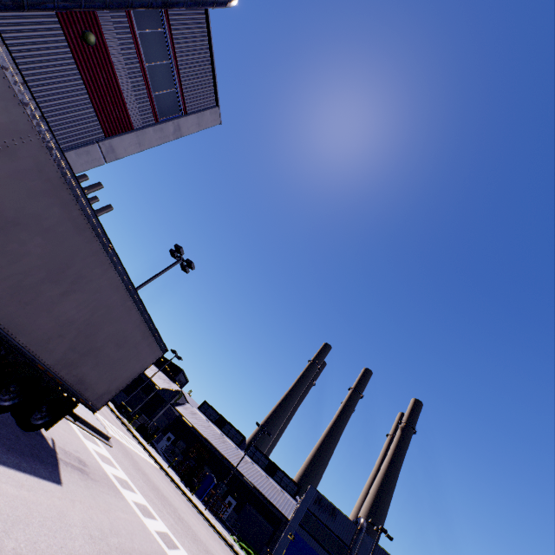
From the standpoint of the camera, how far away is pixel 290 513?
123 ft

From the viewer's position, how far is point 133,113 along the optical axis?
521 inches

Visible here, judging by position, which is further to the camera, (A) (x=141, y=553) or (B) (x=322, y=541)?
(B) (x=322, y=541)

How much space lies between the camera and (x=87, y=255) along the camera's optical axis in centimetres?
658

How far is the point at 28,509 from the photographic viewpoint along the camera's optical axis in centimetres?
475

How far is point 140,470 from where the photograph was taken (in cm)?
1739

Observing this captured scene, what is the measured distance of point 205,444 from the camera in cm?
4681

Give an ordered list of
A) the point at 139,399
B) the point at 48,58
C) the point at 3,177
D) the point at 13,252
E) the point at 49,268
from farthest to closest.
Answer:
1. the point at 139,399
2. the point at 48,58
3. the point at 49,268
4. the point at 13,252
5. the point at 3,177

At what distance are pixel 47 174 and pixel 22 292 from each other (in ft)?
8.30

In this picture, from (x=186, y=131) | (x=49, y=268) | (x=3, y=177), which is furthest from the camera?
(x=186, y=131)

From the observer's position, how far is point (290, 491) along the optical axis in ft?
148

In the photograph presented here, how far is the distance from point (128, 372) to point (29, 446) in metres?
2.89

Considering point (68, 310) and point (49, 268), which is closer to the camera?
point (49, 268)

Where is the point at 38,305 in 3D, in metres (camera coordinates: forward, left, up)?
(6.20, 5.33, -0.63)

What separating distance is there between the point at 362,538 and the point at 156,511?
112 feet

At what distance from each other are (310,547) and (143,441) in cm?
2357

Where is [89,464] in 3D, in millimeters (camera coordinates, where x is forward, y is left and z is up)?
(9609, 6501, -6471)

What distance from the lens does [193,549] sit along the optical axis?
41.7 ft

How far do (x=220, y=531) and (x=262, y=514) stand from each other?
18797mm

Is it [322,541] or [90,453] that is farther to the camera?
[322,541]

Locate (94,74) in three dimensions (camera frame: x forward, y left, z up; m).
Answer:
(11.38, 7.52, 8.34)

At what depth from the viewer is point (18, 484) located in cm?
510

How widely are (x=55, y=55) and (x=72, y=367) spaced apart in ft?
37.0
